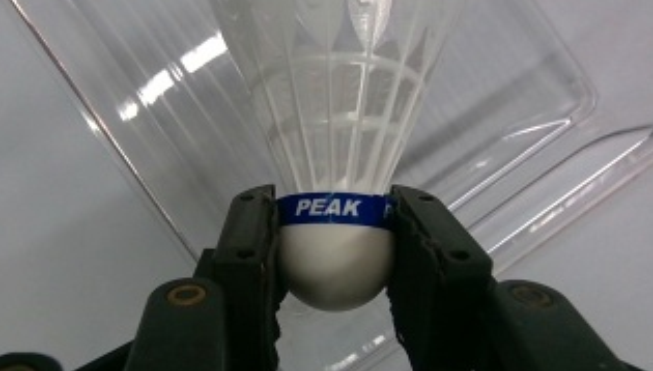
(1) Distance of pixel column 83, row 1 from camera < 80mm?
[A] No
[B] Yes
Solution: A
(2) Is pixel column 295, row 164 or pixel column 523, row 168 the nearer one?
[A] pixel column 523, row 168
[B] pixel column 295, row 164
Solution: B
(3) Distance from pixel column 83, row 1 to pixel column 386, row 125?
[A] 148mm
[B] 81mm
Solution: A
